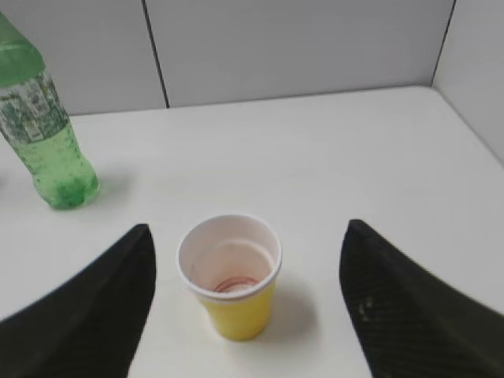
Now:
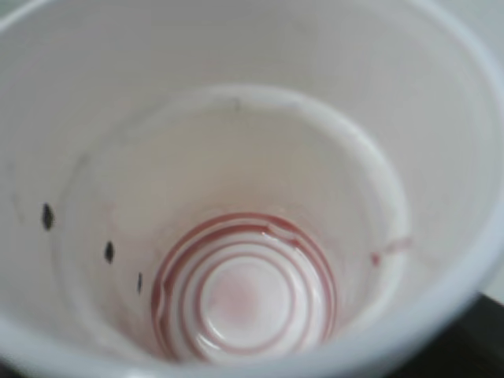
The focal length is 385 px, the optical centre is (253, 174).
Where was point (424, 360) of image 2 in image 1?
on the gripper
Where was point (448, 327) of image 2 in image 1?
on the gripper
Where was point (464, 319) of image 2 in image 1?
on the gripper
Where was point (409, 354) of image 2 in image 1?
on the gripper
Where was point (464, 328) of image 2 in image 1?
on the gripper
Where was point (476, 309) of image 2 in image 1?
on the gripper
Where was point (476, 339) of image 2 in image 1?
on the gripper
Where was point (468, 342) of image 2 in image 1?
on the gripper
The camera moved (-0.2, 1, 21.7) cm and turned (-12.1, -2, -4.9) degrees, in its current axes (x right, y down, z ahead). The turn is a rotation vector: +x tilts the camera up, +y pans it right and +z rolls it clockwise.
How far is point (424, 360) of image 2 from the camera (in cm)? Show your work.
In image 1: it moves with the camera, so can't triangulate
Depth: about 7.8 cm
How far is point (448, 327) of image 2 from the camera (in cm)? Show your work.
In image 1: it moves with the camera, so can't triangulate
Depth: about 7.0 cm
